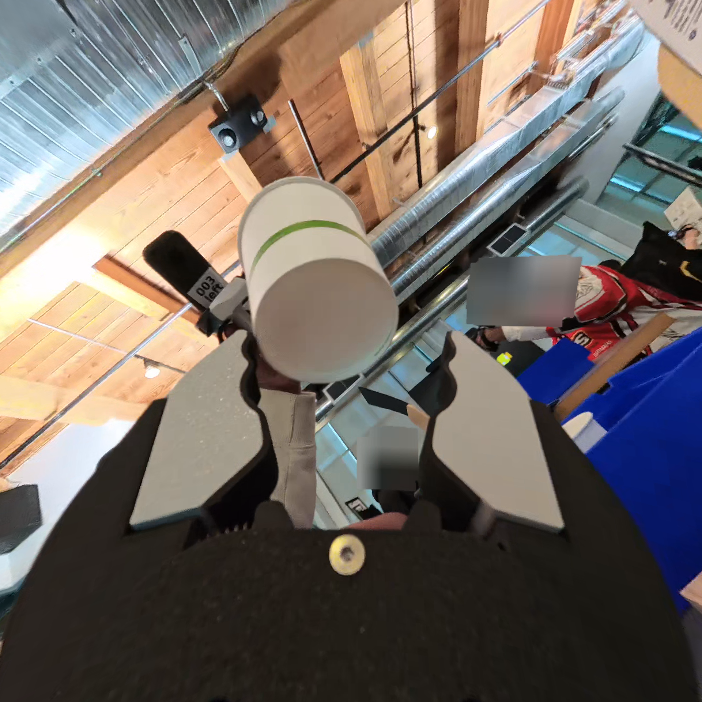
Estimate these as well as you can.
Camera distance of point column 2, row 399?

2.25 metres

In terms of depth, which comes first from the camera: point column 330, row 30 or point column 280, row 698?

point column 280, row 698

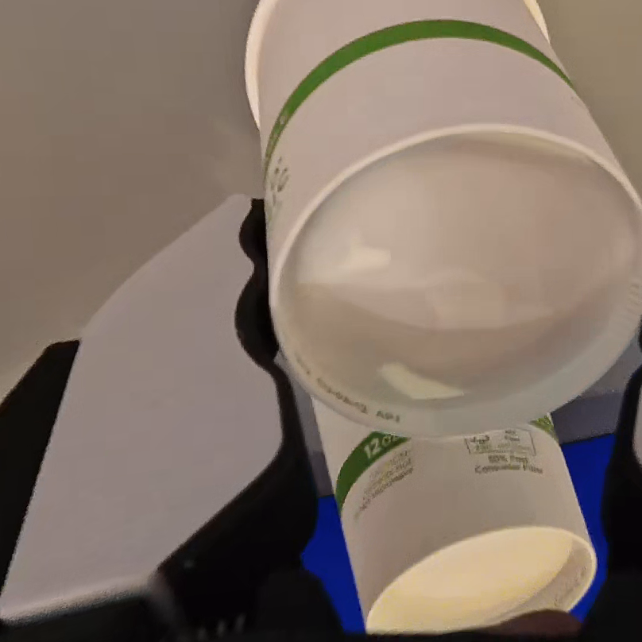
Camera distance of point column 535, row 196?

0.09 metres

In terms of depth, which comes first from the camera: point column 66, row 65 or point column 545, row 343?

point column 545, row 343

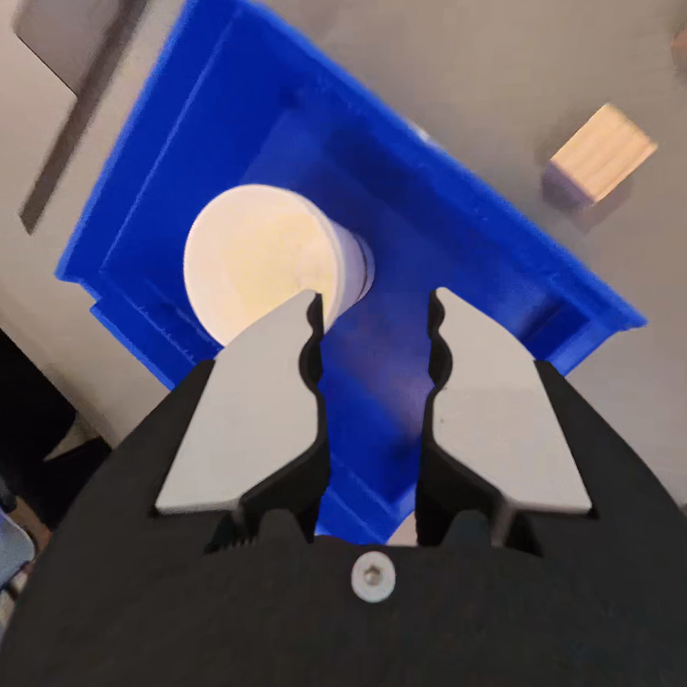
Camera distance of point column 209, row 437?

0.08 metres

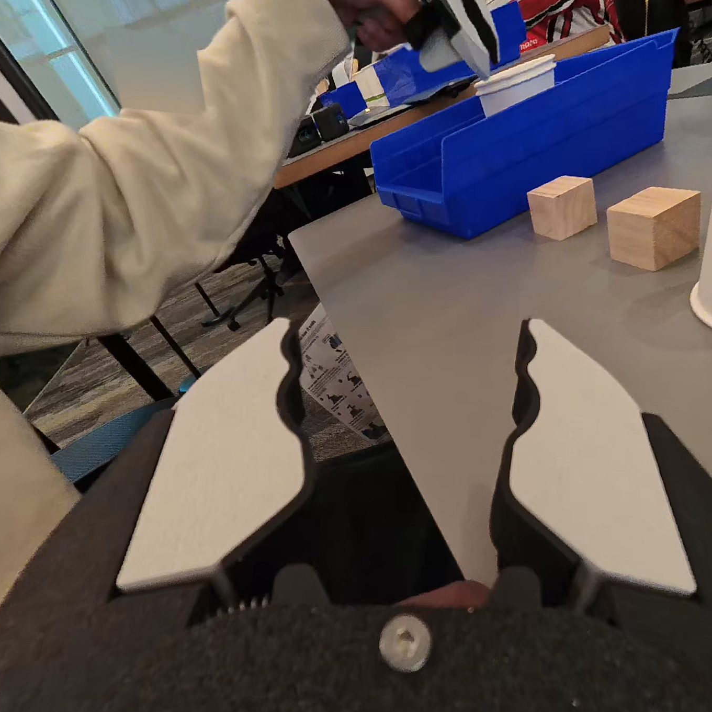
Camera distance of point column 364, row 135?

0.77 metres

